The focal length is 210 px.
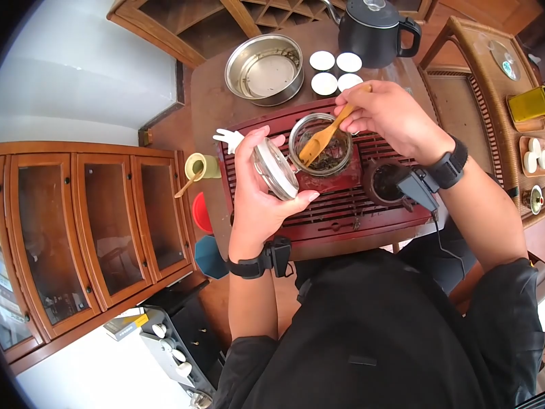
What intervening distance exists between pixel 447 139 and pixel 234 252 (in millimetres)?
312

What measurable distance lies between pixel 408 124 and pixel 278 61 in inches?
14.30

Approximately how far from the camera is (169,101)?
1193 millimetres

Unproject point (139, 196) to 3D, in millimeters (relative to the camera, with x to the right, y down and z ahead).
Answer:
(-707, -45, 954)

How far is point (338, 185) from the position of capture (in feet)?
1.232

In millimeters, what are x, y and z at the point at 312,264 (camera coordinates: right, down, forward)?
(107, 161, 543)

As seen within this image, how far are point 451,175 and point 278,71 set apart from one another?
40.5 cm

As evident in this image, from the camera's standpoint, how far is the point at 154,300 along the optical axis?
105.9cm

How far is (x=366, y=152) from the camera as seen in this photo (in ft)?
1.152

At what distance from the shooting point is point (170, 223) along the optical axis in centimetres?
125.9

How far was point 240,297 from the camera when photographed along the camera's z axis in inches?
12.26

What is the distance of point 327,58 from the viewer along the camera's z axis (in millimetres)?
360

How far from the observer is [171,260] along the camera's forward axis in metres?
1.253

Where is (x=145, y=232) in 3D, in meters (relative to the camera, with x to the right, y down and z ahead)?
(-0.680, 0.146, 0.963)

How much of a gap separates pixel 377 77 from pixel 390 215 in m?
0.318

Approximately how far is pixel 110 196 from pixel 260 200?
1.353 metres

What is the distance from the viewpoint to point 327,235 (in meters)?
0.395

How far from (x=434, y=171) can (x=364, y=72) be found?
1.075 ft
